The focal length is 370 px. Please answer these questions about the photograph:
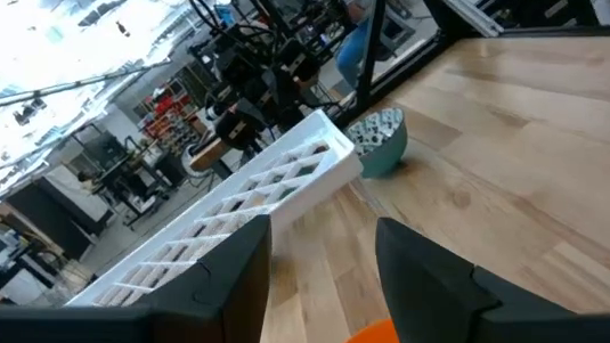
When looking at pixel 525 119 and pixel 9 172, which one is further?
pixel 9 172

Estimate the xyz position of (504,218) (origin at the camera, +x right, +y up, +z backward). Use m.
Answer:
(0.166, -0.039, -0.309)

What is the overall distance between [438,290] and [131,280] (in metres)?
0.326

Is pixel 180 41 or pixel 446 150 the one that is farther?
pixel 180 41

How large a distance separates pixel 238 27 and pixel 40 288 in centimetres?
382.0

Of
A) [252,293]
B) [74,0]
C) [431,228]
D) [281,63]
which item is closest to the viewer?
[252,293]

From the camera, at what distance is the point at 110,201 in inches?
165.87

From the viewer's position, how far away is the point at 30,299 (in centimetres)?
323.8

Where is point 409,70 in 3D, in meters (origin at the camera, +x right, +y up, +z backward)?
(0.201, 0.195, -0.714)

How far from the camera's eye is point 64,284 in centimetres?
344.6

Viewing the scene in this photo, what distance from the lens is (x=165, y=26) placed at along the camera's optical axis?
387.1cm

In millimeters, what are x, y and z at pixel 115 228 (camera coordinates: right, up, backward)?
(-2099, -633, -4024)

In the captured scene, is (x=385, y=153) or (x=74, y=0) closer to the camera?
(x=385, y=153)

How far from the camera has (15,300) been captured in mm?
3172

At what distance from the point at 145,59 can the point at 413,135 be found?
4.072m

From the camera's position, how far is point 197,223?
33.6 centimetres

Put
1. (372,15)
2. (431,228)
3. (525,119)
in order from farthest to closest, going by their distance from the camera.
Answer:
1. (372,15)
2. (525,119)
3. (431,228)

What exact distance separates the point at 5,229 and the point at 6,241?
141 mm

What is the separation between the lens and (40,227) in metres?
3.487

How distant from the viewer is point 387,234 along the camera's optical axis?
0.096 m

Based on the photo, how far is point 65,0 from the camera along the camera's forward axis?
3556 millimetres

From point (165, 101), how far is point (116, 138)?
69.8cm

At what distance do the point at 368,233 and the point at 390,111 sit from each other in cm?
18.4
